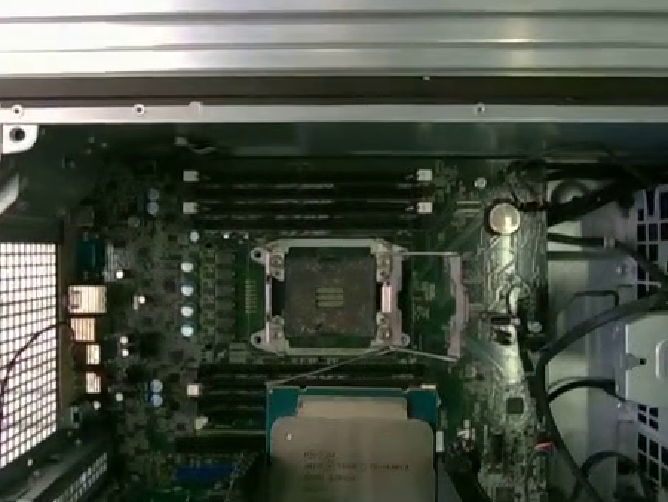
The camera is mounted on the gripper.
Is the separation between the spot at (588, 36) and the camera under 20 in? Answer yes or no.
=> Yes.
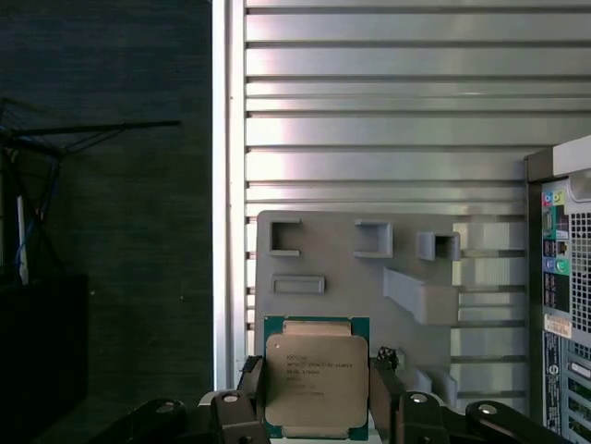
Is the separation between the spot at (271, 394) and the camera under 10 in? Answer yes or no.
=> Yes.
